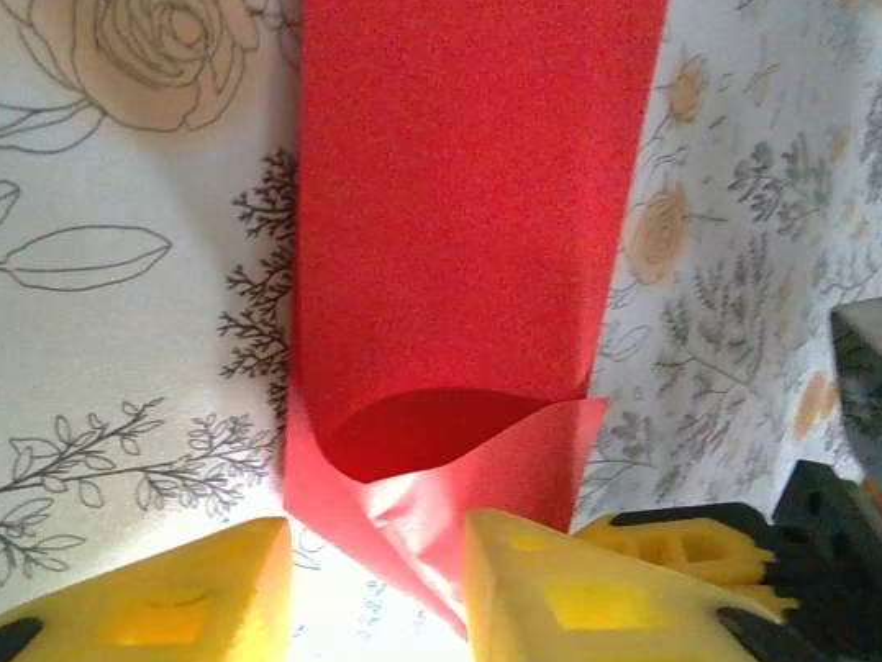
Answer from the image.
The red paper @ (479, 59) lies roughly 8 centimetres from the fingertips.
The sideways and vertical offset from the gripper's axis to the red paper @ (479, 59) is 2 centimetres right and 6 centimetres up.
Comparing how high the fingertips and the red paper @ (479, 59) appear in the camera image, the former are lower.
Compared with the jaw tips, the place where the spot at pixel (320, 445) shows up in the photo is higher.
